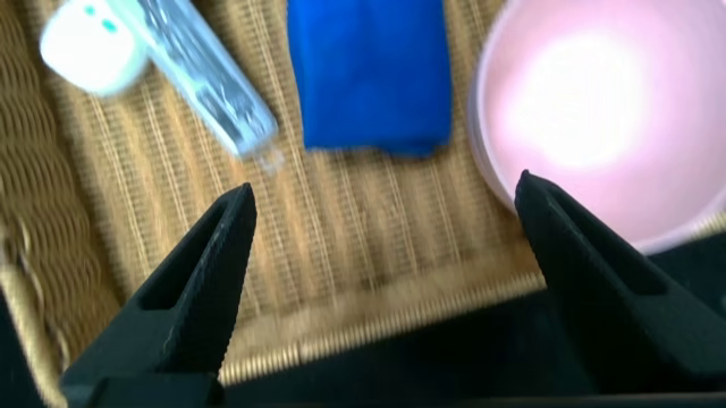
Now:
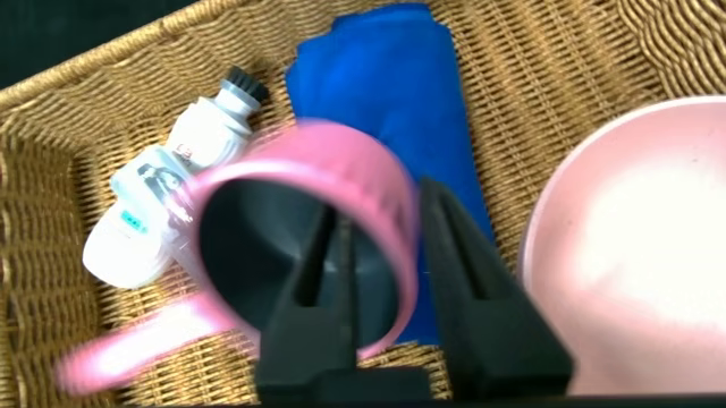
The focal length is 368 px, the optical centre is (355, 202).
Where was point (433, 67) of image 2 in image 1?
out of view
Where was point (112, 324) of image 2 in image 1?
[73, 139]
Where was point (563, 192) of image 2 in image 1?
[518, 23]
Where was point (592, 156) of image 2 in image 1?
out of view
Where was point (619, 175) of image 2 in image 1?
[559, 27]
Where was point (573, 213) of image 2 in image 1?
[517, 57]
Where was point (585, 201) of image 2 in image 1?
[529, 48]
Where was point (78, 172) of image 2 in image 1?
out of view
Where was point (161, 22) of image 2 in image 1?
out of view
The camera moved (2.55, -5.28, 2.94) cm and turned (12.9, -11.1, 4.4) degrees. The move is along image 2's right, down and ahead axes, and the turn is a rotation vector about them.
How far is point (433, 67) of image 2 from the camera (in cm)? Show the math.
In image 1: out of view, so can't triangulate
Depth by eye ≈ 19.9 cm
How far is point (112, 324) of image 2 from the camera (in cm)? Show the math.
In image 1: (73, 139)
Lens distortion: small
Without the rotation = (73, 139) rotated by (-12.9, 11.1, -4.4) degrees = (174, 242)
Shift in y = 242 - 324 = -82 px
Pixels from centre = 242 - 202 = 40 px
Depth = (focal length * move down - pixels from centre * move ahead) / shift = (368 * (-5.28) - 40 * 2.94) / (-82) = (-1943.04 - 117.6) / (-82) = -2060.64 / (-82) = 25.1 cm
